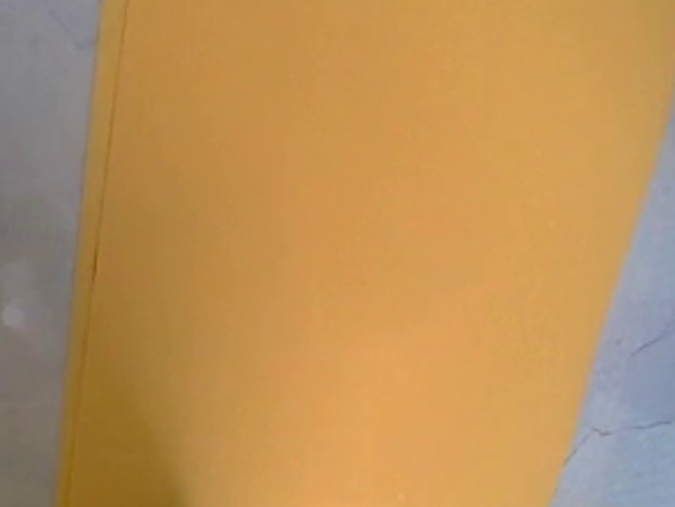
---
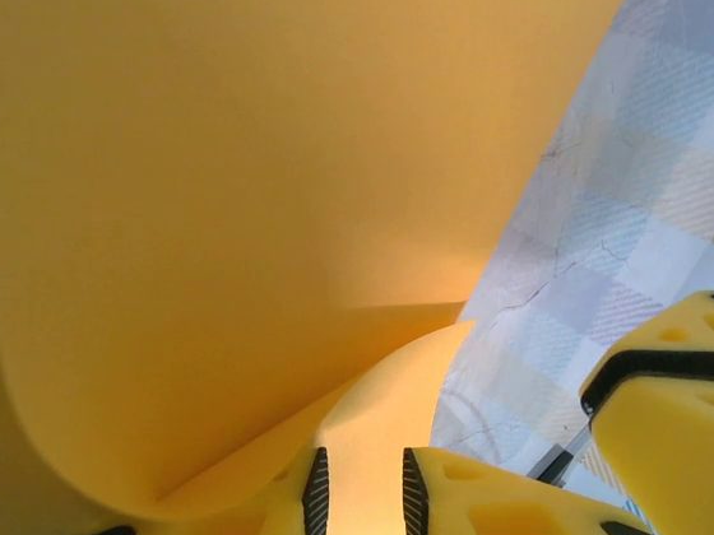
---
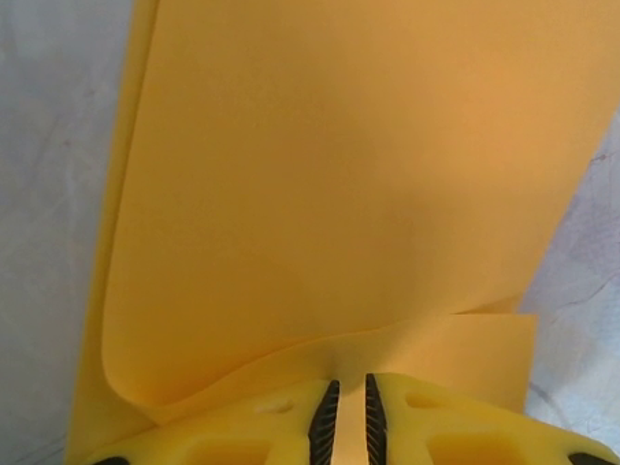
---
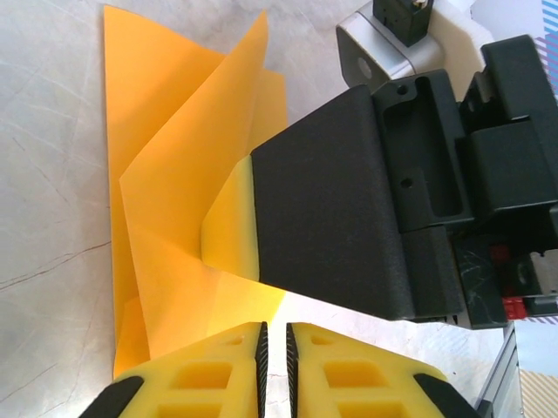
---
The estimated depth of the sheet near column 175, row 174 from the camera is 128 millimeters.
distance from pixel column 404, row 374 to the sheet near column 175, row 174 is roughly 100 millimeters
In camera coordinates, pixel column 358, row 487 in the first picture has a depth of 116 millimeters.
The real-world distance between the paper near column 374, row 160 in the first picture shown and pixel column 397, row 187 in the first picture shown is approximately 6 millimeters.
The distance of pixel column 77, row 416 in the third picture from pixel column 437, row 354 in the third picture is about 72 millimeters.
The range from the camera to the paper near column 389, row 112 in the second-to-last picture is 74 millimeters.
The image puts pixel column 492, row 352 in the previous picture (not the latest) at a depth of 125 millimeters.
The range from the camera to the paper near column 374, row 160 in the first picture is 97 millimeters.
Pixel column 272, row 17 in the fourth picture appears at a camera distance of 177 millimeters.
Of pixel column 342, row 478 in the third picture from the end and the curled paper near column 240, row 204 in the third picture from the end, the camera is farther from pixel column 342, row 478 in the third picture from the end.
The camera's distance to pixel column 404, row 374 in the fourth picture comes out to 62 millimeters.
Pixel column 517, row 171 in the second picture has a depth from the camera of 91 millimeters.
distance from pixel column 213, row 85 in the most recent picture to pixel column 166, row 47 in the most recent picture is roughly 23 millimeters
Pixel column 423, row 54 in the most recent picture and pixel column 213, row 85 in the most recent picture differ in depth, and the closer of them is pixel column 423, row 54 in the most recent picture.
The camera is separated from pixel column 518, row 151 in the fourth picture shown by 72 millimeters.
